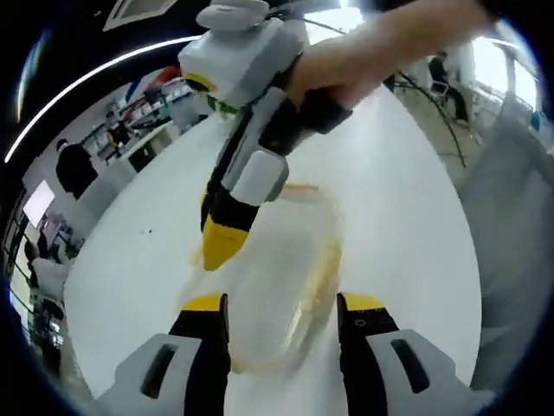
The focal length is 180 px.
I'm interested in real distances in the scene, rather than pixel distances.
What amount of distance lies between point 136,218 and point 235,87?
1.660 ft

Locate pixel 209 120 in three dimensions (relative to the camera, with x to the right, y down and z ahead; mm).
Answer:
(-460, -561, 1007)

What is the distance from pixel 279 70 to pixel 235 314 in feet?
0.741

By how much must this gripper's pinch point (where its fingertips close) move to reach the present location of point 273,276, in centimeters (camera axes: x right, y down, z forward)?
(-0.8, 2.9, 7.9)

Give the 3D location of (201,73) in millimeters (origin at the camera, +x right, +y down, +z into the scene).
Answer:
(-48, -81, 79)

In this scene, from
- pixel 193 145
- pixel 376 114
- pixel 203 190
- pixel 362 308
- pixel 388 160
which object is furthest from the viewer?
pixel 193 145

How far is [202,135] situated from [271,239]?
0.724m

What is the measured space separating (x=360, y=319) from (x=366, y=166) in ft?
0.945

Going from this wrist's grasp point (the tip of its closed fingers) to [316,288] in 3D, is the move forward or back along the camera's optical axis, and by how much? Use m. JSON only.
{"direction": "forward", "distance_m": 0.057}

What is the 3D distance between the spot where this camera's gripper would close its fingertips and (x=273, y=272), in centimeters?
8.7

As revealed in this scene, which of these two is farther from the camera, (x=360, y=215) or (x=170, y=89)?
(x=170, y=89)

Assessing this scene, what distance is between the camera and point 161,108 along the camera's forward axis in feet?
10.014

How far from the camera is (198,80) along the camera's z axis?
86mm

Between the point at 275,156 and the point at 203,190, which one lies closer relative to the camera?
the point at 275,156

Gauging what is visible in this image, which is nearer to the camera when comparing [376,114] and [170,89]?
[376,114]

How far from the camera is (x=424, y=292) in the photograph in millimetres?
135

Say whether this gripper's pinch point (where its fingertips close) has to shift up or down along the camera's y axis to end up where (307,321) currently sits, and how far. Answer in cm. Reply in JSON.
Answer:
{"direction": "down", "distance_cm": 6.3}

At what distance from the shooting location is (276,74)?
3.27 inches

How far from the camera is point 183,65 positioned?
0.076m

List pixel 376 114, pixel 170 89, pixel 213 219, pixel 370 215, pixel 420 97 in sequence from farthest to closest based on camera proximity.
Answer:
pixel 170 89, pixel 420 97, pixel 376 114, pixel 370 215, pixel 213 219

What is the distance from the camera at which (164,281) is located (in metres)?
0.230

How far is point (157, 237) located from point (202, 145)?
0.447 meters

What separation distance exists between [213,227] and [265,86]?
90 millimetres

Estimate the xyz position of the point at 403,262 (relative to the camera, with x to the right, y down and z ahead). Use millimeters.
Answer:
(138, 61, 168)

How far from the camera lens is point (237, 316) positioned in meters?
0.176

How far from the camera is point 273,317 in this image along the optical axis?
16.8 centimetres

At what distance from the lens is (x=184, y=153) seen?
0.638 m
